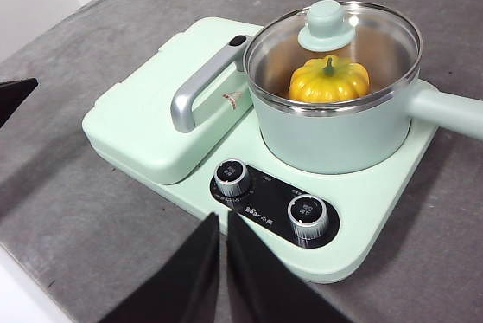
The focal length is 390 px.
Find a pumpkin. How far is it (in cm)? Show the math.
Position in the image: (329, 79)
Edges: (290, 78), (369, 78)
Apparent size = 369 - 290 = 79 px
Actual size: about 7.7 cm
Distance from the camera = focal length * actual size / apparent size = 390 * 7.7 / 79 = 38.0 cm
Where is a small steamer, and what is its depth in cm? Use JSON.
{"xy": [336, 128], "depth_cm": 32.9}
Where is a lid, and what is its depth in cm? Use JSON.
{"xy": [331, 33], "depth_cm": 33.1}
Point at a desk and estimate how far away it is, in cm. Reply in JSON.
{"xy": [68, 210], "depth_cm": 50.1}
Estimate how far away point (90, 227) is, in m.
0.474
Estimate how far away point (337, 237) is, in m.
0.329
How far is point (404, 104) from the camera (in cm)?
33.0
